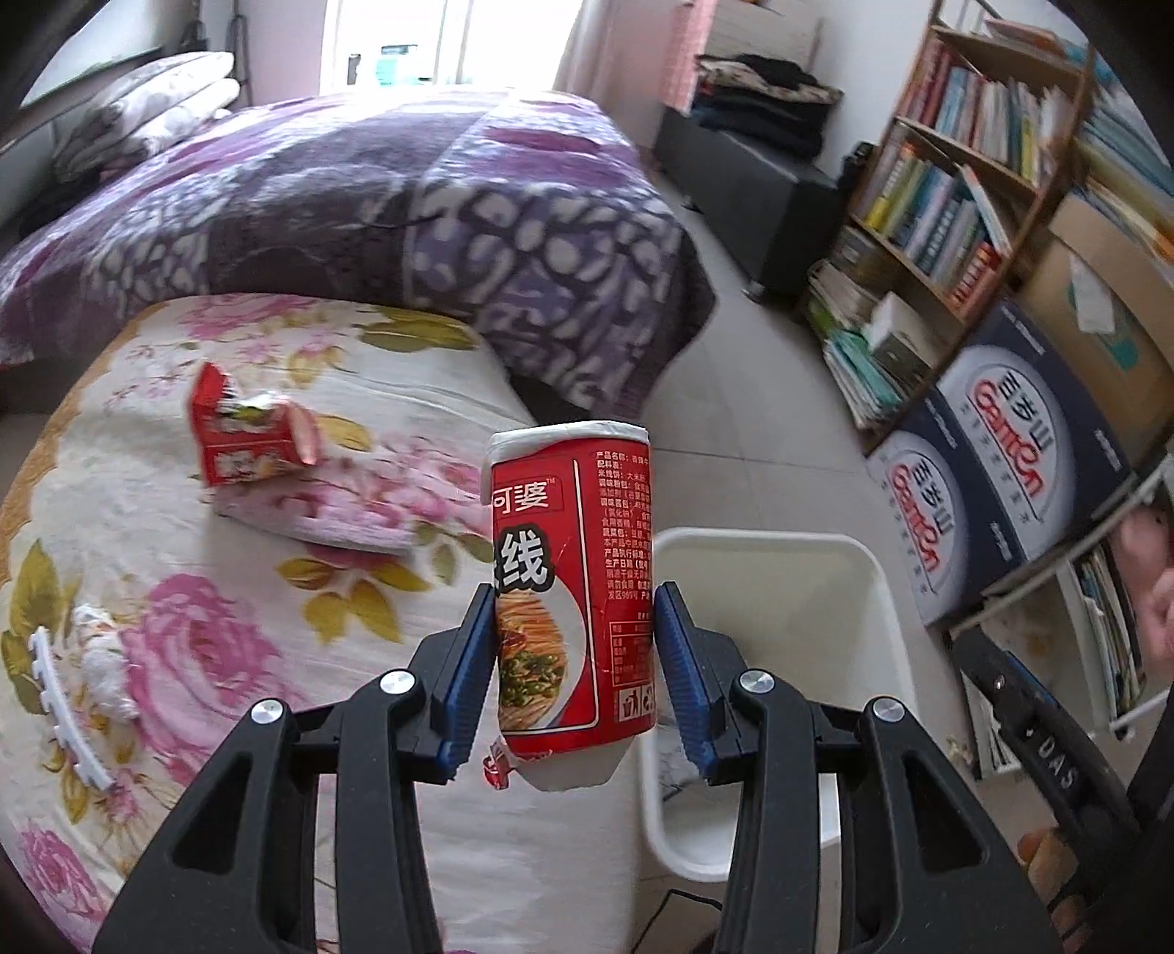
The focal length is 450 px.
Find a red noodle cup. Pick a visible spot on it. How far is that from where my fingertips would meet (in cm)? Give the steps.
Where the fingertips would meet: at (577, 604), depth: about 13.1 cm
Red noodle cup: at (566, 514), depth: about 11.0 cm
Ahead = object depth - fingertip depth = 11.0 - 13.1 = -2.1 cm
Right of the fingertips: about -0.3 cm
Down from the fingertips: about -2.8 cm
Straight-line distance = sqrt(ahead^2 + right^2 + down^2) = sqrt((-2.1)^2 + (-0.3)^2 + (-2.8)^2) = 3.5 cm
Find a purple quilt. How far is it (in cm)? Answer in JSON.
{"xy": [441, 206], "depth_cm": 36.8}
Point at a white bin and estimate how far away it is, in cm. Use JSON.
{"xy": [771, 544], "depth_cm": 30.2}
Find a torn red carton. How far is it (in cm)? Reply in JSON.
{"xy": [250, 434], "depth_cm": 21.8}
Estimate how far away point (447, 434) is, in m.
0.310
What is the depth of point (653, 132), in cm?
175.8
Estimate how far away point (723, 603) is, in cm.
35.3
